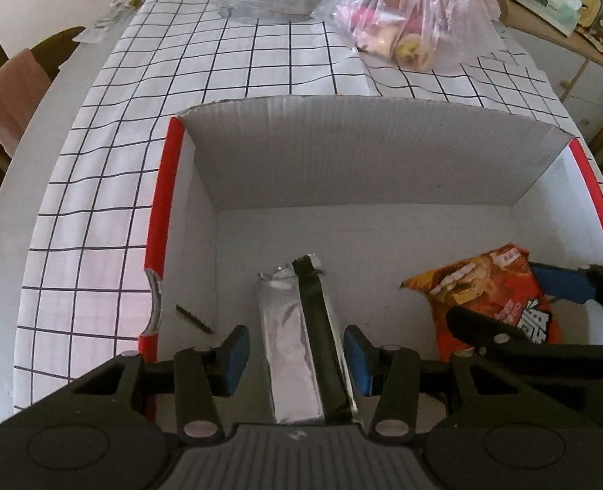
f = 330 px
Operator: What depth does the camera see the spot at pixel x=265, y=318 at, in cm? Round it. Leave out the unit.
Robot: 19
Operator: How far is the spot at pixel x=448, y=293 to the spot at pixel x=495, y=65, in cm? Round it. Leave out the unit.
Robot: 39
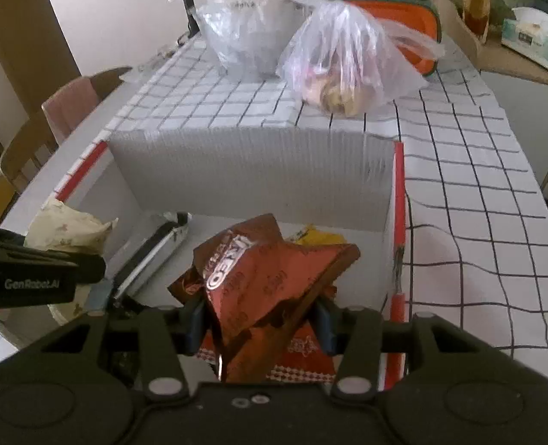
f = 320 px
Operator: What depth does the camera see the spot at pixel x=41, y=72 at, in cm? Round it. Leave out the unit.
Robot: 157
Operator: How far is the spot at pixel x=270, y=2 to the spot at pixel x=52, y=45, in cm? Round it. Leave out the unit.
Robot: 213
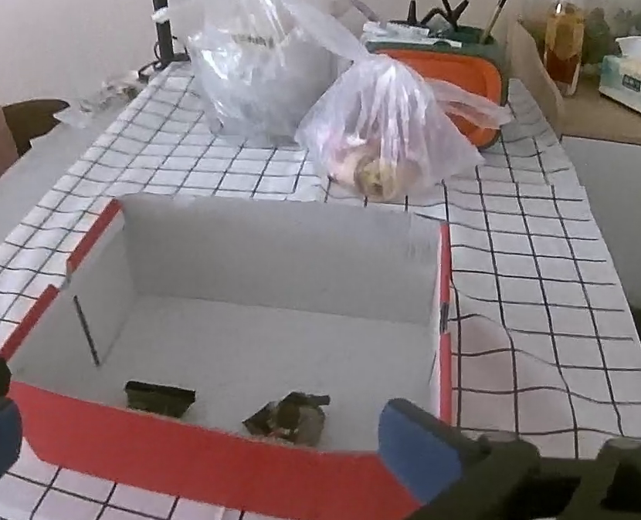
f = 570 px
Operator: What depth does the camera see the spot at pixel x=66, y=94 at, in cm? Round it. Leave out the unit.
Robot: 114
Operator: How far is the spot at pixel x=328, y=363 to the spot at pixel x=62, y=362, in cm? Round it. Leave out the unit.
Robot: 21
